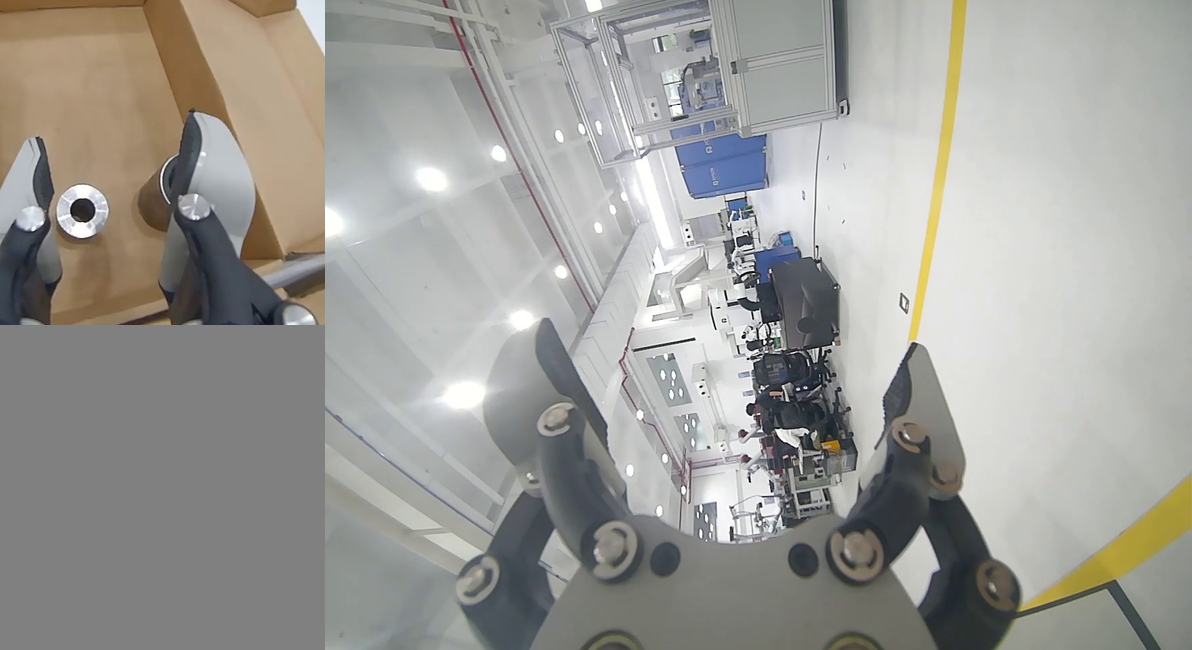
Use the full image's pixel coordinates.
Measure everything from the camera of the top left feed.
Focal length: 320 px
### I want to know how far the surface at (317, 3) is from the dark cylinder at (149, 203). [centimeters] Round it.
It's about 180 cm.

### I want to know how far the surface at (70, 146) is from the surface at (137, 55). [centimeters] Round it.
It's about 13 cm.

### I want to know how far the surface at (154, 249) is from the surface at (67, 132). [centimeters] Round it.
It's about 13 cm.

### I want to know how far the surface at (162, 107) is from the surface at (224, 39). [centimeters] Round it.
It's about 10 cm.

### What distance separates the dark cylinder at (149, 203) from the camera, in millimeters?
263 mm from the camera.

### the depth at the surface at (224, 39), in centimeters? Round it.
33 cm, roughly.

